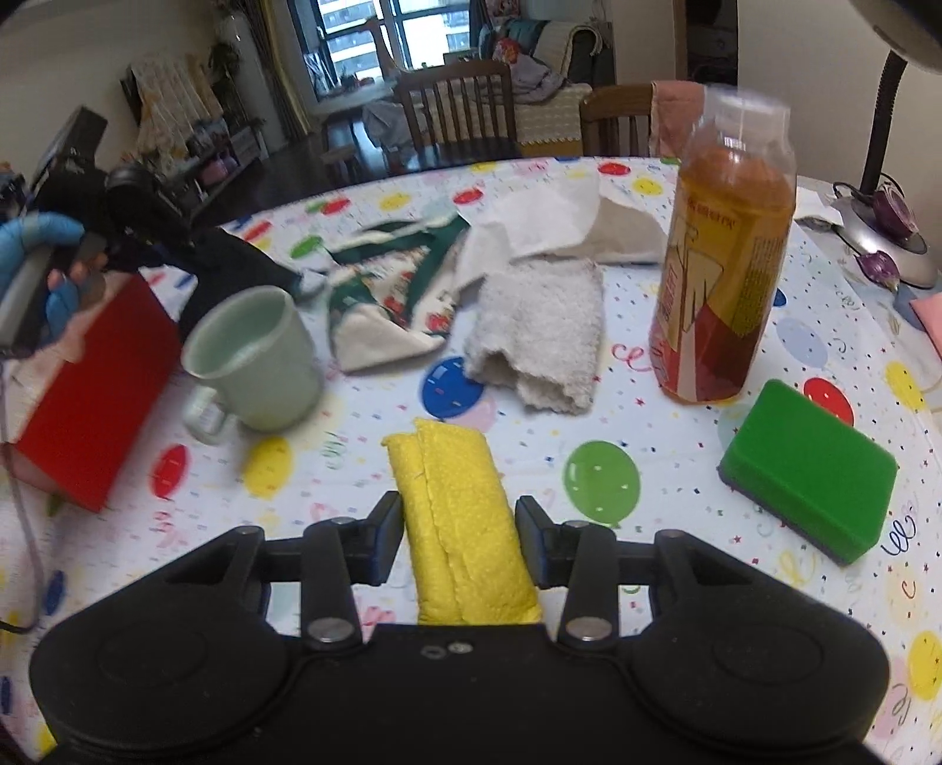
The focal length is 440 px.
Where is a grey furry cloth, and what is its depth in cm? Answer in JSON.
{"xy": [534, 341], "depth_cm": 26.4}
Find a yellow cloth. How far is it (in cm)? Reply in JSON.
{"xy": [469, 566], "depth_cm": 10.8}
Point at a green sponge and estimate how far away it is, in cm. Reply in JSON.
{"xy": [793, 458], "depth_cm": 18.1}
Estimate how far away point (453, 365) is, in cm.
30.4
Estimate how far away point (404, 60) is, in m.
3.553
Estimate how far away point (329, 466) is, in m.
0.267
